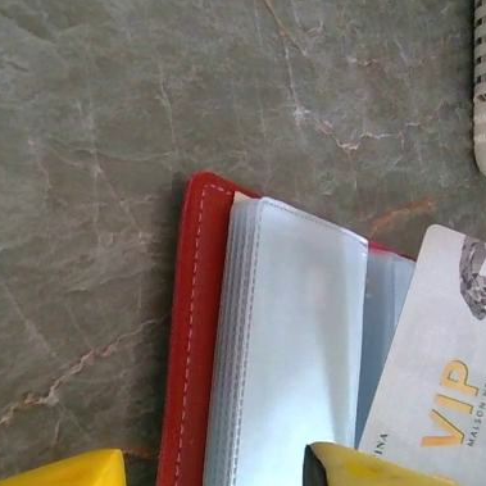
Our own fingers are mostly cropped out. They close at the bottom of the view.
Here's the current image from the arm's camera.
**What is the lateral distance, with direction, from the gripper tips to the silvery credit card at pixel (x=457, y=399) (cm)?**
Right: 7.1 centimetres

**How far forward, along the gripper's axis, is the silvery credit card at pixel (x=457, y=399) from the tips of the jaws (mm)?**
48 millimetres

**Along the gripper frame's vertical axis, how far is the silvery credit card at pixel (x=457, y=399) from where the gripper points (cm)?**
Down: 2.1 centimetres

